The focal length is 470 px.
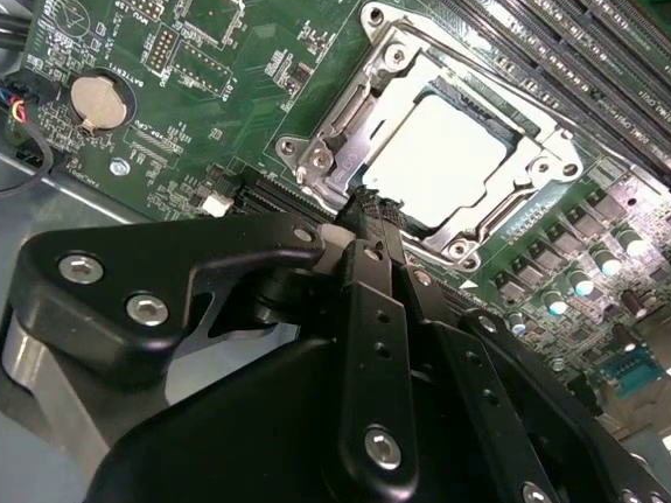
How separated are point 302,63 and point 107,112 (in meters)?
0.07

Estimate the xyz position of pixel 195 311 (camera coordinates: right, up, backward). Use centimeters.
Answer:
(-2.8, -1.2, -9.2)

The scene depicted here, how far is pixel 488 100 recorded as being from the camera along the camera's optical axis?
161mm

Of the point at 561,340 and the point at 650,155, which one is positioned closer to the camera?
the point at 650,155

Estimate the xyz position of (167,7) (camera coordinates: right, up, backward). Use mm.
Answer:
(-56, 81, -152)

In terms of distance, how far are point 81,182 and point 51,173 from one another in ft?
0.04

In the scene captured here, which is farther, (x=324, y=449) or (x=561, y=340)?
(x=561, y=340)

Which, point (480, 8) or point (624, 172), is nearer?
point (480, 8)

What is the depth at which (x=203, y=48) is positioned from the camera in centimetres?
15.9

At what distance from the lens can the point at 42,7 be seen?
15.3cm

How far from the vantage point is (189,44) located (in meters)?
0.16

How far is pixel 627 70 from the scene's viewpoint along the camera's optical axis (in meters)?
0.15

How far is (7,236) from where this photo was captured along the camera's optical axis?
157mm

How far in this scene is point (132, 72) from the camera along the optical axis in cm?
16.5

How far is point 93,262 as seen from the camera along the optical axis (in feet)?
0.24

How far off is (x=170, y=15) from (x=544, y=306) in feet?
0.64

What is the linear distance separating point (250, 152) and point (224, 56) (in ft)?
0.12
